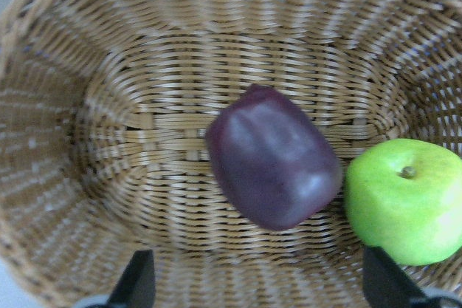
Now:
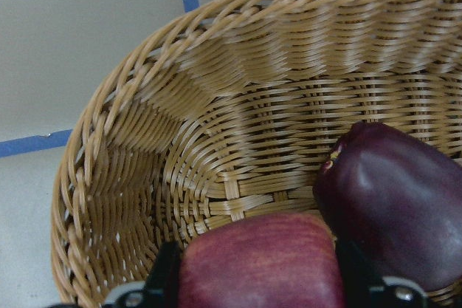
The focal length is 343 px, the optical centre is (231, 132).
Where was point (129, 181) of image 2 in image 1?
[48, 93]
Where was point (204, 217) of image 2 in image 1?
[119, 142]
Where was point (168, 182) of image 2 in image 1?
[88, 105]
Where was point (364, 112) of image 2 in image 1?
[274, 71]
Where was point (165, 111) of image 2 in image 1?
[87, 34]
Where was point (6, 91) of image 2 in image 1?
out of view
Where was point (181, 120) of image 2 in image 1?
[106, 50]
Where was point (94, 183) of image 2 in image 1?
[7, 80]
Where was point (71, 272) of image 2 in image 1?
out of view
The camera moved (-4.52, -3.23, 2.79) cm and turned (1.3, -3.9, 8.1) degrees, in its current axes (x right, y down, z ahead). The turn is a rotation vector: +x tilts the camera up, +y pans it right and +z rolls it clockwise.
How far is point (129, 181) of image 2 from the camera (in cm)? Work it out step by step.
Same point in image 1: (48, 93)
Lens distortion: small
Without the rotation = (48, 93) rotated by (-1.3, 3.9, -8.1) degrees = (74, 126)
Disparity in x = 74 − 129 = -55 px
Pixels from centre = 74 − 231 = -157 px
Depth = (focal length × move right − pixels from centre × move ahead) ÷ disparity = (343 × (-4.52) − (-157) × 2.79) ÷ (-55) = (-1550.36 − (-438.03)) ÷ (-55) = -1112.33 ÷ (-55) = 20.2 cm
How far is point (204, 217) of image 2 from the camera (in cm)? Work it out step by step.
Same point in image 1: (119, 142)
Lens distortion: small
Without the rotation = (119, 142) rotated by (-1.3, 3.9, -8.1) degrees = (147, 163)
Disparity in x = 147 − 204 = -57 px
Pixels from centre = 147 − 231 = -84 px
Depth = (focal length × move right − pixels from centre × move ahead) ÷ disparity = (343 × (-4.52) − (-84) × 2.79) ÷ (-57) = (-1550.36 − (-234.36)) ÷ (-57) = -1316 ÷ (-57) = 23.1 cm
